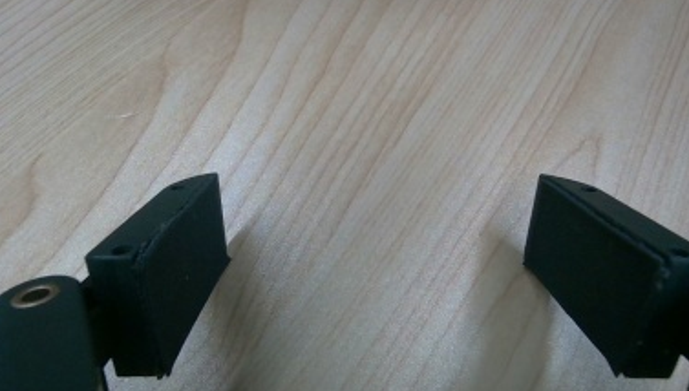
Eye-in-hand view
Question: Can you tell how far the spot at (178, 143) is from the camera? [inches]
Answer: The spot at (178, 143) sits about 4.6 in away.

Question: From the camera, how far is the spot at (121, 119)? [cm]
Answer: Maybe 12.2 cm.

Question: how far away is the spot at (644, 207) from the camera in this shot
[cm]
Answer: About 10.9 cm.

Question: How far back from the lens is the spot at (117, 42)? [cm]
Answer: Estimated at 13.6 cm.

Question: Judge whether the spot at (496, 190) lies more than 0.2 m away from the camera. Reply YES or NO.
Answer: NO

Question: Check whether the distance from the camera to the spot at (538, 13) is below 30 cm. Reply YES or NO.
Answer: YES

